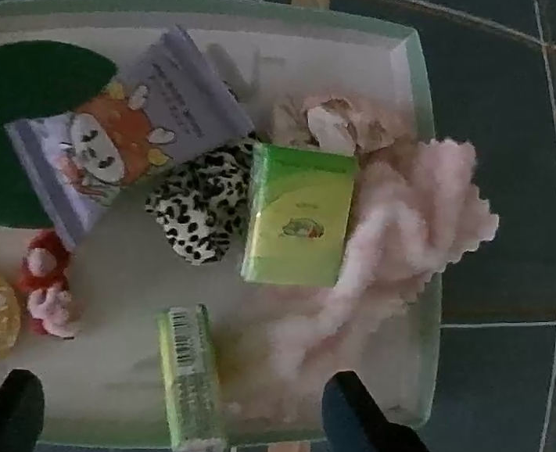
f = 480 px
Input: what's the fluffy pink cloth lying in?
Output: a pale tray with a green rim
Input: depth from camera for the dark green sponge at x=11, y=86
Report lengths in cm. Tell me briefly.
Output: The distance between the lens and the dark green sponge at x=11, y=86 is 20.9 centimeters.
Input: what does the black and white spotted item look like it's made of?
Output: it looks like it's made of soft, bunched-up fabric.
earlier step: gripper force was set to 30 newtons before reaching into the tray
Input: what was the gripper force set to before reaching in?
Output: it was set to 30 newtons.
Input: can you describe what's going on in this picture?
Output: a pale tray with a green rim sits on a dark tiled floor, seen from above. it holds a purple cartoon packet, two green and yellow packs, a spotted black and white fabric item, a pink cloth and some small red and pink bits. dark gripper tips show at the bottom edge.
